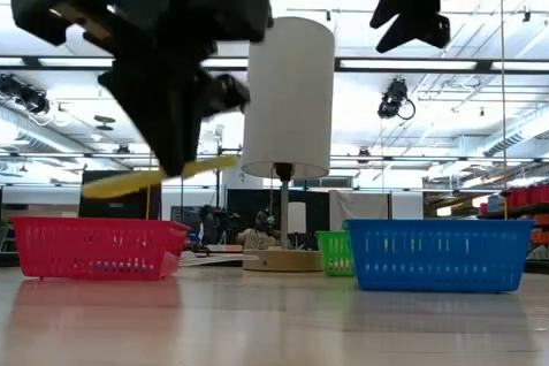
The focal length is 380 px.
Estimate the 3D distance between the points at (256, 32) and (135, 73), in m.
0.089
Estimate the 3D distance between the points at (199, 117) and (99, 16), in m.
0.088
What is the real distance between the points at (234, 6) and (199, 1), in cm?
2.4
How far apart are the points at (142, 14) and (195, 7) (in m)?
0.039
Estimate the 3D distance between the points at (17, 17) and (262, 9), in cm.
14.5
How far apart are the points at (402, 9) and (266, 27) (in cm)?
26.0
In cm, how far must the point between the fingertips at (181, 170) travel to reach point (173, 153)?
1.4
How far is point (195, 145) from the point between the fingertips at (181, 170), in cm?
2.2
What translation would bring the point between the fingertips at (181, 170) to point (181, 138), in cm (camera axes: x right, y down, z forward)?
0.2, -2.1, -0.6
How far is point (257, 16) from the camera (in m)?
0.255
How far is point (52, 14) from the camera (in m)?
0.195
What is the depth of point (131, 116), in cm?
25.9
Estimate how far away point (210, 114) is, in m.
0.362
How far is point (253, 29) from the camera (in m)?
0.264
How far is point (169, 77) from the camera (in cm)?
24.6
